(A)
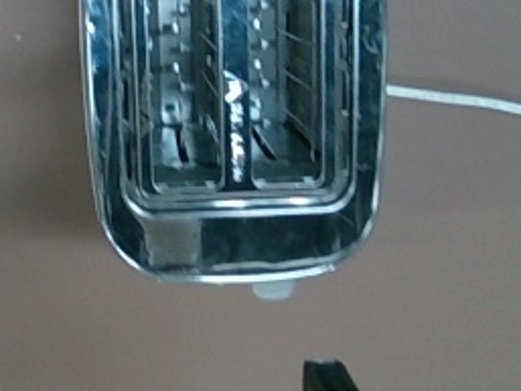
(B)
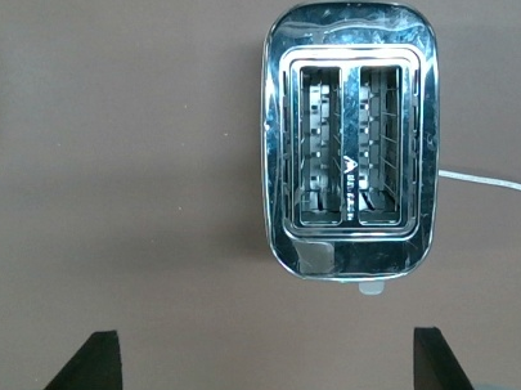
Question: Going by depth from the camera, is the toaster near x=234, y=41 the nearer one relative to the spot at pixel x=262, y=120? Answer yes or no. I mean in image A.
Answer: yes

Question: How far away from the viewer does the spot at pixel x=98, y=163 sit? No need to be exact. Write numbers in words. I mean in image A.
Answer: forty centimetres

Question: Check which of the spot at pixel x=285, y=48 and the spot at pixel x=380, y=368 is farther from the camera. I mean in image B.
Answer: the spot at pixel x=380, y=368

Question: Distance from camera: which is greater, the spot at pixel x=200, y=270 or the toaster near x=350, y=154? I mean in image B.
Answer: the spot at pixel x=200, y=270

